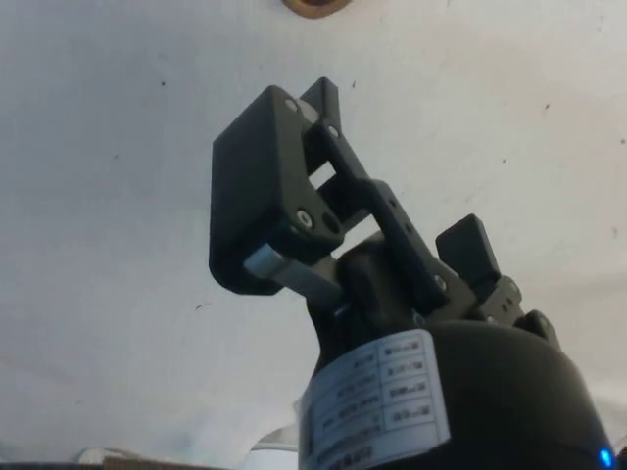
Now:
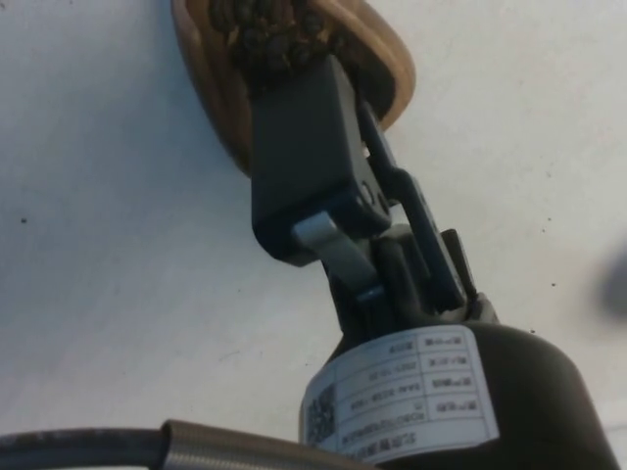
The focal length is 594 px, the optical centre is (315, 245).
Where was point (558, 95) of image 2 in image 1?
out of view
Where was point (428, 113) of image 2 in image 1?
out of view
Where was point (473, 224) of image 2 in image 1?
[519, 39]
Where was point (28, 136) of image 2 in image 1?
[144, 24]
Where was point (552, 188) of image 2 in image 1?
out of view
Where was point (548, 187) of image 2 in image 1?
out of view
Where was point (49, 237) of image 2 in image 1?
[176, 103]
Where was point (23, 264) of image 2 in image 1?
[165, 127]
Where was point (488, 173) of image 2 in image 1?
out of view
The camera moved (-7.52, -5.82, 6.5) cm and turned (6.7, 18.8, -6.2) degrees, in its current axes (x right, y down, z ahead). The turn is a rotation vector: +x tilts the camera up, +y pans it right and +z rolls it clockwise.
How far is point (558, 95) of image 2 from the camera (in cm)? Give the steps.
In image 1: out of view, so can't triangulate
Depth by eye: about 26.9 cm
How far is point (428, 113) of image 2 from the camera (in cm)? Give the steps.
In image 1: out of view, so can't triangulate
Depth by eye: about 26.1 cm
